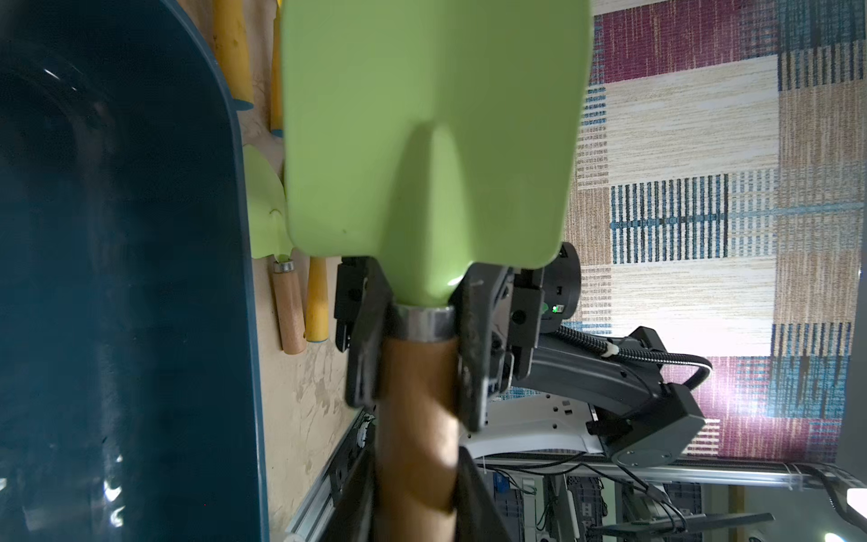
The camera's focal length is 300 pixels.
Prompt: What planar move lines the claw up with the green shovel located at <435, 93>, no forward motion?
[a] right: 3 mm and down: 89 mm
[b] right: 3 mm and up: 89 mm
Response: [b] right: 3 mm and up: 89 mm

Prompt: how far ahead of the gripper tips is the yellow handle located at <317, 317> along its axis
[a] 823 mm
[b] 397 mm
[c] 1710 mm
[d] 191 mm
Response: [d] 191 mm

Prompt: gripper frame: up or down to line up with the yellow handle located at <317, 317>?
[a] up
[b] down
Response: [b] down

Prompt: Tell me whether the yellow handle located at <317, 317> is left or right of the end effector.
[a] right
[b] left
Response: [b] left

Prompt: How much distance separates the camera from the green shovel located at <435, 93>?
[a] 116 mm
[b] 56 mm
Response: [b] 56 mm

